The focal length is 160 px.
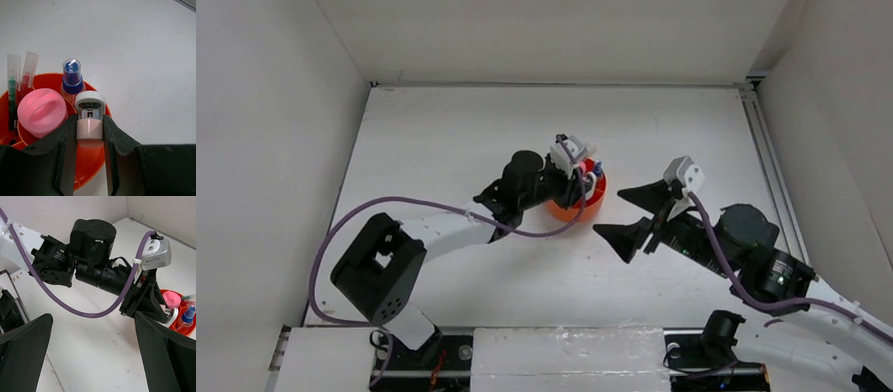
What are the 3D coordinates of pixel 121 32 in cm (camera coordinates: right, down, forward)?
(5.8, -16.0, 39.0)

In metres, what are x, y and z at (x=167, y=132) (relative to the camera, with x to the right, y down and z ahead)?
(0.134, 0.067, 0.303)

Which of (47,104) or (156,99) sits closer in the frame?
(47,104)

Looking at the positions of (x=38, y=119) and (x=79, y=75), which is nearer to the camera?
(x=38, y=119)

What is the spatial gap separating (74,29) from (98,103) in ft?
0.97

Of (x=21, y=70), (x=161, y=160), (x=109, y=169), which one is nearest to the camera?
(x=161, y=160)

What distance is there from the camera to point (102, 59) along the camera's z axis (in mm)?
350

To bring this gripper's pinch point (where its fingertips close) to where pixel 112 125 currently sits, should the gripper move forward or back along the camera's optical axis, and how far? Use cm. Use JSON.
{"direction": "back", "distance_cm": 3.8}

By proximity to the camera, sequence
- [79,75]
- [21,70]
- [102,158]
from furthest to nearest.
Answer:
[21,70] > [102,158] > [79,75]

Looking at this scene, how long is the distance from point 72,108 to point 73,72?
1.69 inches

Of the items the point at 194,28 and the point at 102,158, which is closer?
the point at 102,158

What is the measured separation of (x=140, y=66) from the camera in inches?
14.01

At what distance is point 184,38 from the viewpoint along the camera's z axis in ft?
1.35

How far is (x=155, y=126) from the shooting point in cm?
30.4

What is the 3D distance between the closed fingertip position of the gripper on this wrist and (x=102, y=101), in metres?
0.02

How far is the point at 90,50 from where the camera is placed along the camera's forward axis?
1.168 feet

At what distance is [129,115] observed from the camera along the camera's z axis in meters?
0.31

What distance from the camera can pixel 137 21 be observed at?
1.354 ft

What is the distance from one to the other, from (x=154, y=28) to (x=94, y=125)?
1.250ft

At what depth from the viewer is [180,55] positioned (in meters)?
0.39

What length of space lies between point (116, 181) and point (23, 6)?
447 millimetres

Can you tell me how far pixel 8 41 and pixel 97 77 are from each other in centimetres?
20.5

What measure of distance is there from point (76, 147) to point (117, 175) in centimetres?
7.0

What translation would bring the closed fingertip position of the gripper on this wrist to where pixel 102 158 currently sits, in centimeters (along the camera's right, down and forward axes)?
(1.1, 5.4, 4.0)

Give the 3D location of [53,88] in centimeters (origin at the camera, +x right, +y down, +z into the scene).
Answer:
(-6.4, -1.3, 23.0)

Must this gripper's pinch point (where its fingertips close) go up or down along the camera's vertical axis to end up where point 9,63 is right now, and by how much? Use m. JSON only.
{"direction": "up", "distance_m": 0.058}

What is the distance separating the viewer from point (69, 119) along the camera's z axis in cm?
12.6
